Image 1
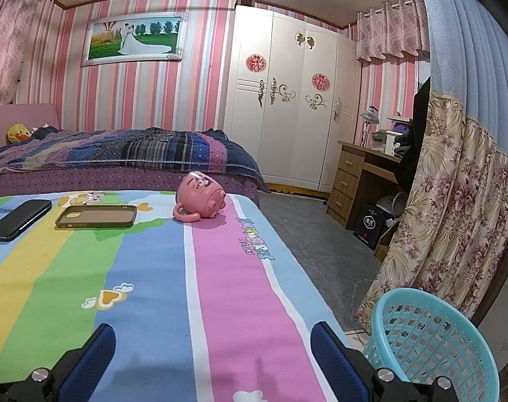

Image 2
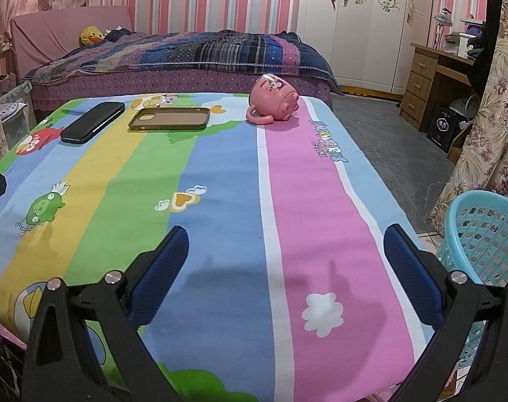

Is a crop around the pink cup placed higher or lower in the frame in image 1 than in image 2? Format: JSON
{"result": "lower"}

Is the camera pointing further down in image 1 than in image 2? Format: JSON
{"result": "no"}

